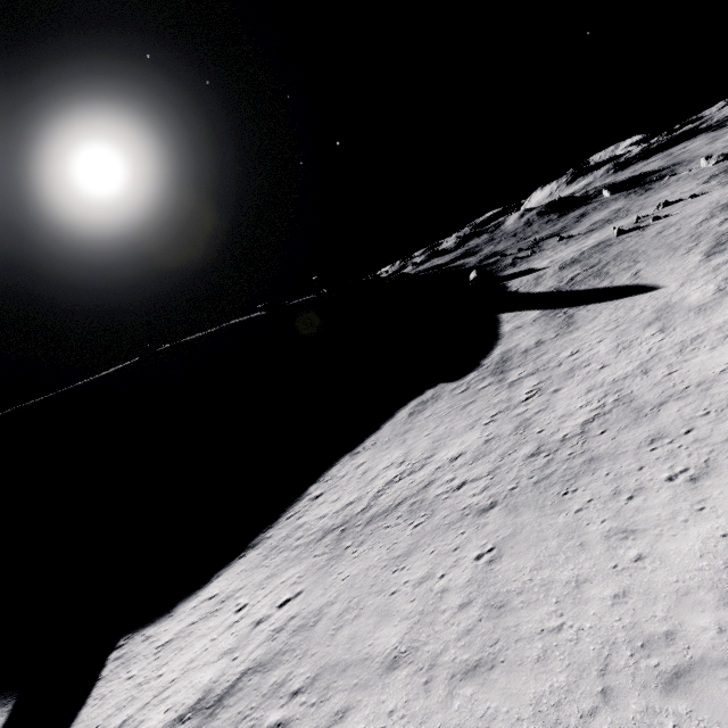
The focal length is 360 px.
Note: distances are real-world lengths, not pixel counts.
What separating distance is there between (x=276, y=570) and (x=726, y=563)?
18.7m

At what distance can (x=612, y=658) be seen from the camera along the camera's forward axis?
7.77 metres

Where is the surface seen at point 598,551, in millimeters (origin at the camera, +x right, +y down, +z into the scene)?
(6690, 5329, 10367)

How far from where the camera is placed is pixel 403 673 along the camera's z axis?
9953mm

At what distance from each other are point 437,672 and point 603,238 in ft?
222

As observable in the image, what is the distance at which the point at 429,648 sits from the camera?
10.2 metres

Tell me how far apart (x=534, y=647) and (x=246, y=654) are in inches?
459

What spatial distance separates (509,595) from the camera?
10477 mm

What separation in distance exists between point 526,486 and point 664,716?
27.8ft

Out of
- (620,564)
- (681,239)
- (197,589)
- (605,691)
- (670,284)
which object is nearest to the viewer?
(605,691)

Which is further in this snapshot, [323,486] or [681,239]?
[681,239]

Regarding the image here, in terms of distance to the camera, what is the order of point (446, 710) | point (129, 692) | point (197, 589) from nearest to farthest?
point (446, 710)
point (129, 692)
point (197, 589)

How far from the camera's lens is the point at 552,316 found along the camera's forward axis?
125 feet

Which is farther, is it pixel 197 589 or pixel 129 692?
pixel 197 589

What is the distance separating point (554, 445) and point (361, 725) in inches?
502

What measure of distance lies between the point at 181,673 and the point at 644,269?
46.1m

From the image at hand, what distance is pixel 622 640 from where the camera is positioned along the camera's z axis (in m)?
7.97

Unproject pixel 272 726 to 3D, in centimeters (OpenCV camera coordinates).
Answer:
(-268, 1061, 1066)

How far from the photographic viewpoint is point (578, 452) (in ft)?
50.2

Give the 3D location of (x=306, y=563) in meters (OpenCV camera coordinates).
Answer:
(-2.96, 10.29, 18.77)

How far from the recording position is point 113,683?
18078mm

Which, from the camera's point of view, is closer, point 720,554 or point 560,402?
point 720,554

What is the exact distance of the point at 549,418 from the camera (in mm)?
19422
